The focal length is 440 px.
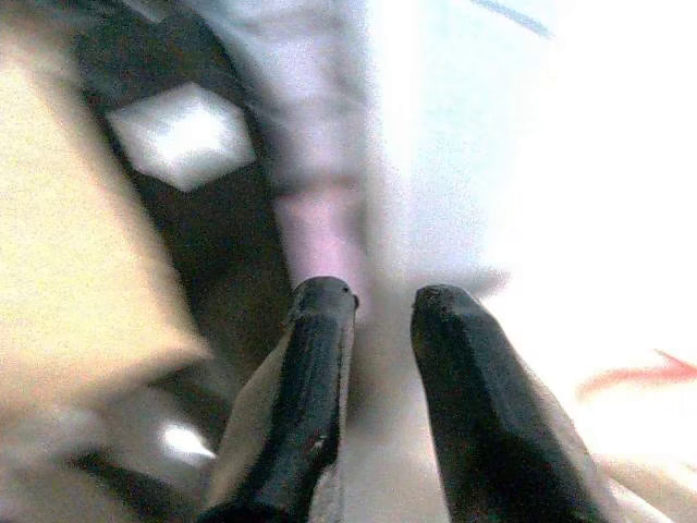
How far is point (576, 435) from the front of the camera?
0.205ft

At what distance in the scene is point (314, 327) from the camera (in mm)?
73

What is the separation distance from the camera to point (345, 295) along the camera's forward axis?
9.1cm

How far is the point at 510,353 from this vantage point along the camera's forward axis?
0.229 feet

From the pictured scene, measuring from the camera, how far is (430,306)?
0.281 ft

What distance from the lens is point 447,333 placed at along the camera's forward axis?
0.07m

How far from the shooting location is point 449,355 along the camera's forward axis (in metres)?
0.07

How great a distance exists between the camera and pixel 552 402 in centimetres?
6.4

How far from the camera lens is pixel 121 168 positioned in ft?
0.97
